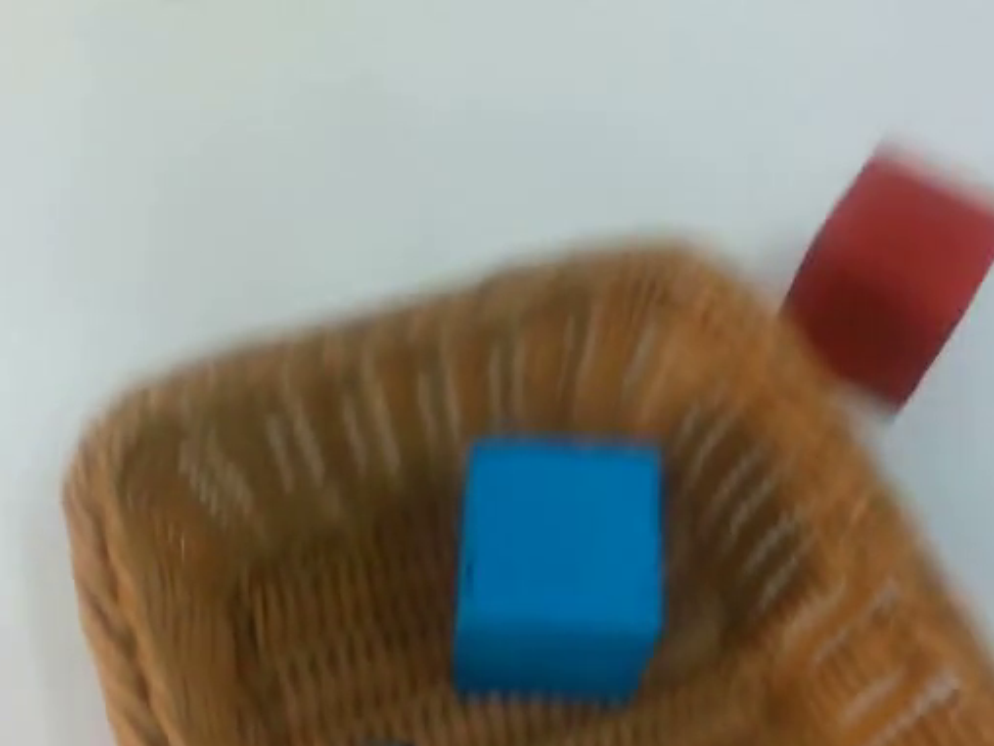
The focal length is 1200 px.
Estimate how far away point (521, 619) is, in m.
0.29
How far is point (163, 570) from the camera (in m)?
0.31
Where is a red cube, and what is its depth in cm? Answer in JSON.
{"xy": [897, 273], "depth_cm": 35.5}
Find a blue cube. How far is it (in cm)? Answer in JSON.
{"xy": [560, 568], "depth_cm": 29.4}
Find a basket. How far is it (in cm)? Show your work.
Location: (108, 513)
Opposite edges: (77, 591), (949, 591)
Span in pixels = 949 - 77 = 872 px
Physical span ≈ 21.0 cm
Distance from the camera = focal length × physical span / span in pixels = 1200 × 21.0 / 872 = 28.9 cm
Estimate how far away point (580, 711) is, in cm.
33.3
